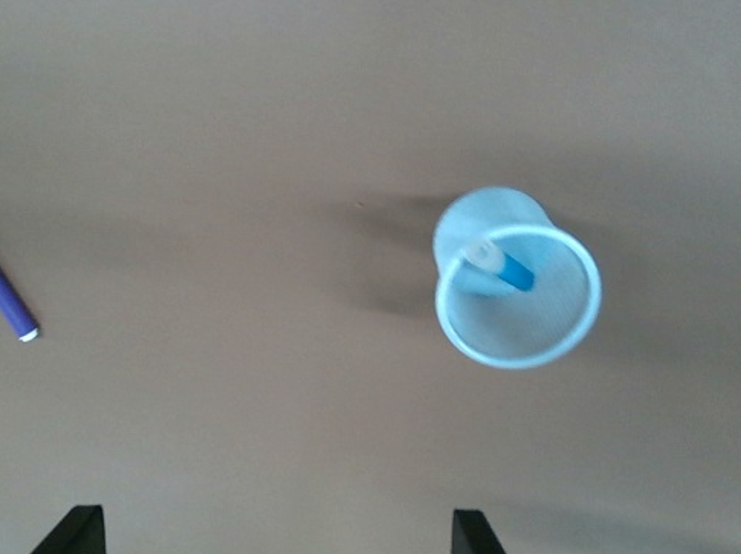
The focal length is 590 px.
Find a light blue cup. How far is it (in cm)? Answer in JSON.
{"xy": [556, 284], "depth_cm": 38.6}
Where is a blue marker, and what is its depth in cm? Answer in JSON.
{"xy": [503, 267], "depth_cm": 32.8}
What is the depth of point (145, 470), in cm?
55.0
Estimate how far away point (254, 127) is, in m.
0.401
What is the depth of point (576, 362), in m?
0.457
